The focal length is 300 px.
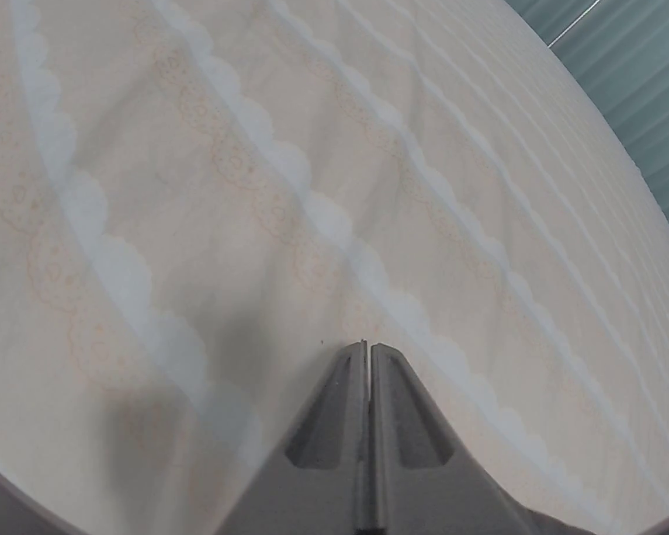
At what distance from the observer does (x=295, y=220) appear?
0.396 ft

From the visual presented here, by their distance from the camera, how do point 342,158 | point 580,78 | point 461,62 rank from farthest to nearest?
point 580,78, point 461,62, point 342,158

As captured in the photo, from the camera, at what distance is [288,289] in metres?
0.11

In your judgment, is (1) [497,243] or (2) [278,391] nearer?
(2) [278,391]

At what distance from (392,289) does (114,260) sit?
10.6 cm

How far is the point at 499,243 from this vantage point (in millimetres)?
175

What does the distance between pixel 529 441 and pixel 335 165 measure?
179 millimetres

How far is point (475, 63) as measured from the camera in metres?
0.27

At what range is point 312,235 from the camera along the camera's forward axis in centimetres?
12.2

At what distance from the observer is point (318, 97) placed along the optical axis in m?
0.14

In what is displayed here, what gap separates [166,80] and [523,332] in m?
0.23

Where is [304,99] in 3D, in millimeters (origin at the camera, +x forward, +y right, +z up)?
(140, -17, 85)

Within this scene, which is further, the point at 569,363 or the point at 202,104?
the point at 569,363

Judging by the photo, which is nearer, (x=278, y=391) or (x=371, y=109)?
(x=278, y=391)

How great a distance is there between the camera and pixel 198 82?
116 millimetres

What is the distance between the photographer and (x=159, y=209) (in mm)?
99

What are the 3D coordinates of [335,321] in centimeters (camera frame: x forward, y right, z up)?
(11.7, 0.0, -2.1)

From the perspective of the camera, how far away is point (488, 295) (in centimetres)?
15.7

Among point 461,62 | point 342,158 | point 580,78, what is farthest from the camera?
point 580,78

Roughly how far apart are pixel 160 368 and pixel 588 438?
0.26 m

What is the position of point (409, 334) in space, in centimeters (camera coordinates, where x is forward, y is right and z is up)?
(12.9, 3.1, -2.9)

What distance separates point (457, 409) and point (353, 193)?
109mm

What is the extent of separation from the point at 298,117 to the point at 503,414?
182mm
